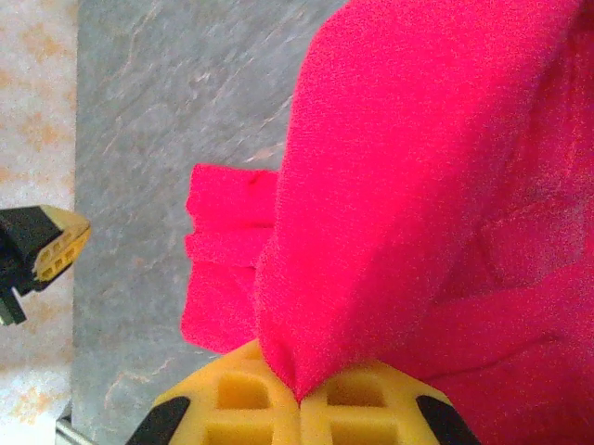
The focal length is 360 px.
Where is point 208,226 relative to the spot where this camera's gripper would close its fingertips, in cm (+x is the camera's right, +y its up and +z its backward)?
(-9.4, 2.8, -27.6)

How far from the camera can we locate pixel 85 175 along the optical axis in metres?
0.542

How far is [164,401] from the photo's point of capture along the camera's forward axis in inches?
2.44

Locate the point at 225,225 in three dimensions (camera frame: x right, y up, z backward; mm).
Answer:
(-73, -6, -356)

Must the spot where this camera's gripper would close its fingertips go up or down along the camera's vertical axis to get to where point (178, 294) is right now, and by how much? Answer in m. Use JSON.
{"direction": "down", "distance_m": 0.052}

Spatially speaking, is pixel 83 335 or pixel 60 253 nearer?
pixel 60 253

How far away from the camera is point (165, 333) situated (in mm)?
433

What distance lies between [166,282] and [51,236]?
153mm

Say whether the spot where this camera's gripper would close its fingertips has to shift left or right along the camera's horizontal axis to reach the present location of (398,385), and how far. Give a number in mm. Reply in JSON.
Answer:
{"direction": "right", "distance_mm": 18}

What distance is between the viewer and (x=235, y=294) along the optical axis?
356 millimetres

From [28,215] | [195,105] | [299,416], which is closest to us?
[299,416]

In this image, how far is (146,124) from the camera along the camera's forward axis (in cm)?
45.8

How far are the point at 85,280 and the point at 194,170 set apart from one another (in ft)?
0.984

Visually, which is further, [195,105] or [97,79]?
[97,79]

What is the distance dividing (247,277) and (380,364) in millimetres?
279

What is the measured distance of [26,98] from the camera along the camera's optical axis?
55.0 cm

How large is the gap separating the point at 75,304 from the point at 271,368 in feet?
1.966

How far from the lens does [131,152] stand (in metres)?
0.476

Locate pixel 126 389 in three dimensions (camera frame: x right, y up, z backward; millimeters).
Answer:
(-232, -227, -478)

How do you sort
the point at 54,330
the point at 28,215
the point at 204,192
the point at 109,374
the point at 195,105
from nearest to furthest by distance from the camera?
the point at 28,215, the point at 204,192, the point at 195,105, the point at 109,374, the point at 54,330

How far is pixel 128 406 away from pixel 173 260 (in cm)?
22.0

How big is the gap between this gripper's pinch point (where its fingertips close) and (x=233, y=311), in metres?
0.277

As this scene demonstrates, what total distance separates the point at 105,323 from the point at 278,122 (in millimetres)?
384

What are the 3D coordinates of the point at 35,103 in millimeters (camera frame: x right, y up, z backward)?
(-413, 181, -559)

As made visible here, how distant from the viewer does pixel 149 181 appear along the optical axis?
452mm

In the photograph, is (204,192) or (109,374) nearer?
(204,192)

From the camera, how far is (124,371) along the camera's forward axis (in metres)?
0.480
